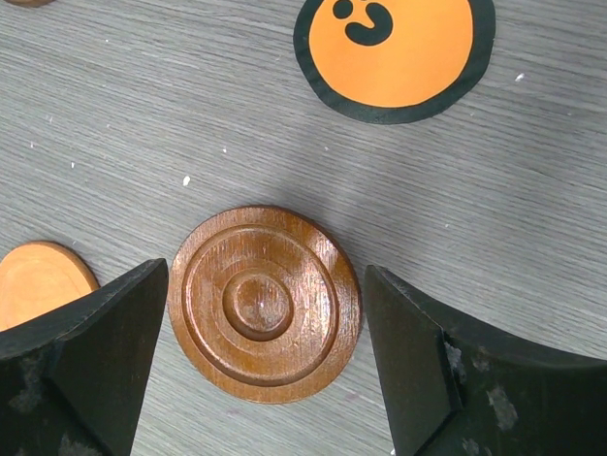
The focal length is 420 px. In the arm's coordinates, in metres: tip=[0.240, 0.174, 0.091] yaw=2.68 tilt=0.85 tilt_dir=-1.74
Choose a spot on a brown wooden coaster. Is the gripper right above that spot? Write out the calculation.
Brown wooden coaster: pixel (263, 290)
Where the gripper would land: (305, 248)
Offset right in the picture ≈ -0.024 m
Offset up in the picture ≈ -0.025 m
Picture right, in the arm's axes = (cos(yaw), sin(yaw)) = (cos(2.68), sin(2.68)) = (-0.895, 0.445)
Picture up, in the arm's axes = (-sin(yaw), cos(yaw)) = (-0.445, -0.895)
Move = offset right × picture right + offset up × picture up = -0.024 × (-0.895, 0.445) + (-0.025) × (-0.445, -0.895) = (0.033, 0.012) m
New position = tip + move = (0.240, 0.174) + (0.033, 0.012) = (0.273, 0.186) m
Length of the move = √(0.033² + 0.012²) = 0.035 m
Lined up (within 0.02 m)? 0.035 ≥ 0.02, so no
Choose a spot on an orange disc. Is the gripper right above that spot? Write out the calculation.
Orange disc: pixel (43, 278)
Where the gripper would land: (305, 248)
Offset right in the picture ≈ -0.176 m
Offset up in the picture ≈ -0.030 m
Picture right, in the arm's axes = (cos(yaw), sin(yaw)) = (cos(2.68), sin(2.68)) = (-0.895, 0.445)
Picture up, in the arm's axes = (-sin(yaw), cos(yaw)) = (-0.445, -0.895)
Move = offset right × picture right + offset up × picture up = -0.176 × (-0.895, 0.445) + (-0.030) × (-0.445, -0.895) = (0.171, -0.051) m
New position = tip + move = (0.240, 0.174) + (0.171, -0.051) = (0.411, 0.123) m
Length of the move = √(0.171² + (-0.051)²) = 0.178 m
Lined up (within 0.02 m)? 0.178 ≥ 0.02, so no
